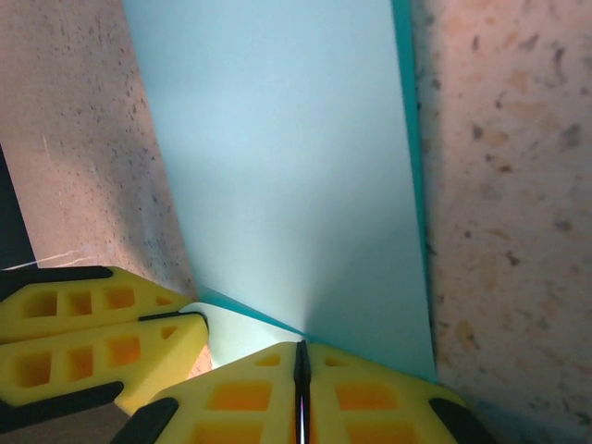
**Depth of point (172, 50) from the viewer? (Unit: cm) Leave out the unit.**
10.6

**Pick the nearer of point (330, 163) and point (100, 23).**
point (330, 163)

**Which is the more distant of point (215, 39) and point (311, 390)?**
point (215, 39)

